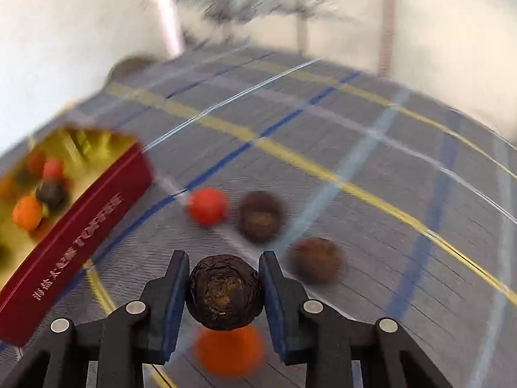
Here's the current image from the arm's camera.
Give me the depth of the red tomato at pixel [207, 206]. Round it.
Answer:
20 centimeters
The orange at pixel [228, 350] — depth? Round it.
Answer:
12 centimeters
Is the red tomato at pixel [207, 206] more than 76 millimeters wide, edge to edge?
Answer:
no
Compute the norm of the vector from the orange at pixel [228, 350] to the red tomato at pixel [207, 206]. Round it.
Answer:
11 centimeters
